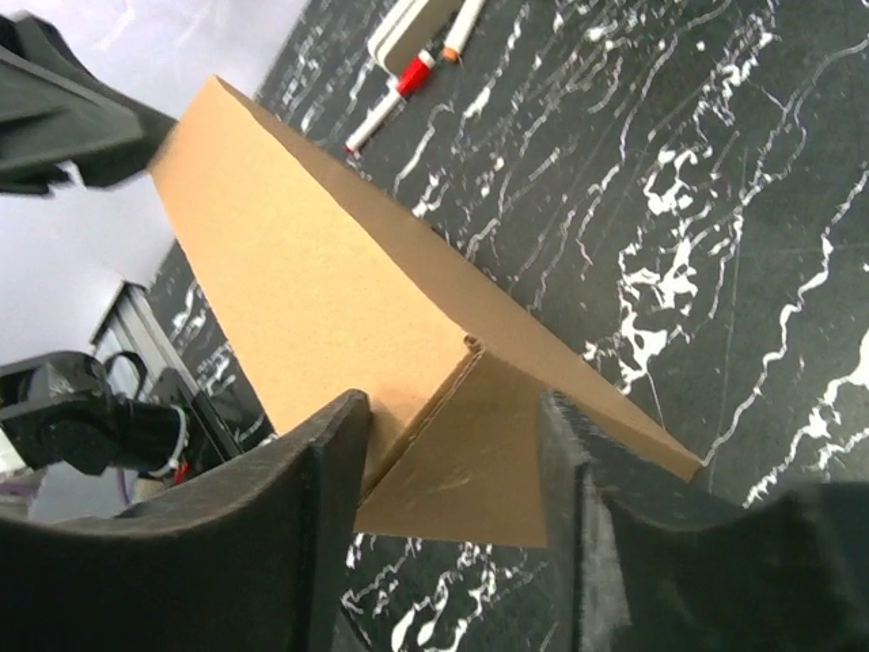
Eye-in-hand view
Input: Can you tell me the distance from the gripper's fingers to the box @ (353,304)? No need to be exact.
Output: 4cm
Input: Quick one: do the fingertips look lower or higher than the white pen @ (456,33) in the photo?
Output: Lower
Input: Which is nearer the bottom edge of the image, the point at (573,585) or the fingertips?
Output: The point at (573,585)
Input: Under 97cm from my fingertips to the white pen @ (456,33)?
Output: Yep
